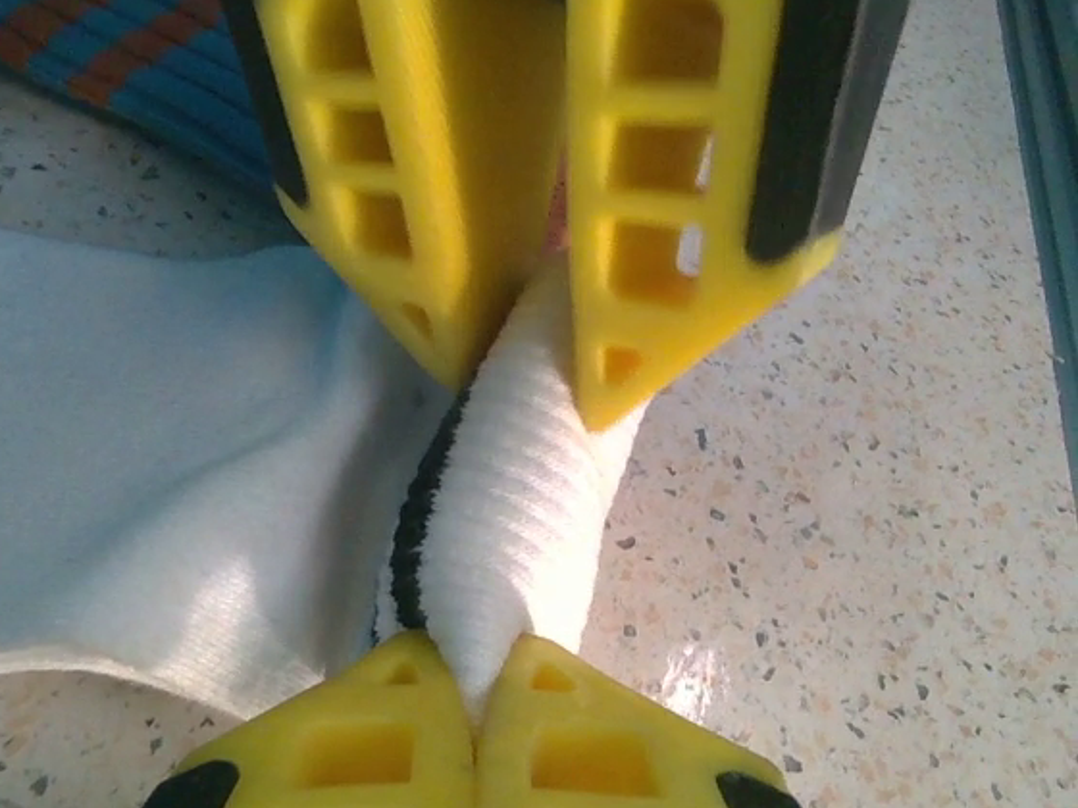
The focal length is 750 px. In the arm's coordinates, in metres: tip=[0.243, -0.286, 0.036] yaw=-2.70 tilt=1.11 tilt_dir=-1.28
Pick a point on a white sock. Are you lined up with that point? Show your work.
White sock: pixel (81, 476)
Where the gripper would land, going straight down: (473, 689)
Gap right in the picture ≈ -0.059 m
Gap up in the picture ≈ 0.034 m
Picture right, in the arm's axes = (cos(yaw), sin(yaw)) = (cos(-2.70), sin(-2.70)) = (-0.904, -0.427)
Picture up, in the arm's axes = (-sin(yaw), cos(yaw)) = (0.427, -0.904)
Move = gap right · picture right + gap up · picture up = -0.059 · (-0.904, -0.427) + 0.034 · (0.427, -0.904) = (0.068, -0.006) m
Target = tip + move = (0.243, -0.286) + (0.068, -0.006) = (0.311, -0.292) m
Distance to move = √(0.068² + (-0.006)²) = 0.068 m
Lined up (within 0.02 m)? 0.068 ≥ 0.02, so no
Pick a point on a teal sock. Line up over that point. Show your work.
Teal sock: pixel (81, 41)
Where the gripper would land, going straight down: (473, 689)
Gap right in the picture ≈ -0.085 m
Gap up in the picture ≈ 0.131 m
Picture right, in the arm's axes = (cos(yaw), sin(yaw)) = (cos(-2.70), sin(-2.70)) = (-0.904, -0.427)
Picture up, in the arm's axes = (-sin(yaw), cos(yaw)) = (0.427, -0.904)
Move = gap right · picture right + gap up · picture up = -0.085 · (-0.904, -0.427) + 0.131 · (0.427, -0.904) = (0.133, -0.082) m
Target = tip + move = (0.243, -0.286) + (0.133, -0.082) = (0.376, -0.368) m
Distance to move = √(0.133² + (-0.082)²) = 0.156 m
Lined up before moving (within 0.02 m)? 0.156 ≥ 0.02, so no
